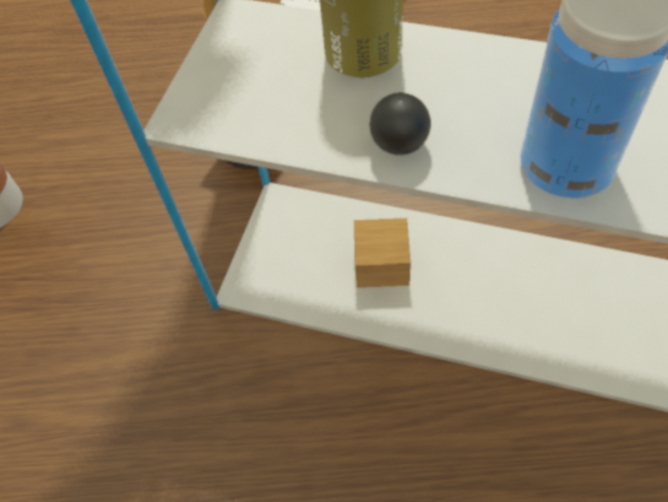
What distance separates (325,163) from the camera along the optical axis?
0.485 m

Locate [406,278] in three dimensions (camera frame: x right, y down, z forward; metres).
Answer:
(0.075, 0.028, 0.707)

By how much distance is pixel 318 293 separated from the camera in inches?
28.51

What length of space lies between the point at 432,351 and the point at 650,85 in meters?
0.369

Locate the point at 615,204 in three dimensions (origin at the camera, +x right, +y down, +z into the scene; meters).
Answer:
(0.186, -0.031, 0.450)

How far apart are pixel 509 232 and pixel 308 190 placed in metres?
0.233

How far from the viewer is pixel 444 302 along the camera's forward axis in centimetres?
70.9

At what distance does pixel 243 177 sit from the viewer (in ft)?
2.709

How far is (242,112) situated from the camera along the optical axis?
20.36 inches

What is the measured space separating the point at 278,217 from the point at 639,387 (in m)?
0.412

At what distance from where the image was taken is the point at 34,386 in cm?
69.8

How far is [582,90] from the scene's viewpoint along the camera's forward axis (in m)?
0.373

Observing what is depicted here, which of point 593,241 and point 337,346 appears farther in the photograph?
point 593,241

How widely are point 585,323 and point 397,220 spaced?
0.705ft

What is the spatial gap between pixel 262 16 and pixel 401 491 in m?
0.431

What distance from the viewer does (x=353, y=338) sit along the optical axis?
701 mm

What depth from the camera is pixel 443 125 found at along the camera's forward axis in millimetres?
497

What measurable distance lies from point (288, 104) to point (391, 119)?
0.101 m

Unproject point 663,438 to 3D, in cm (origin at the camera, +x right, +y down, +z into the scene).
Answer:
(30.3, 17.2, 62.6)
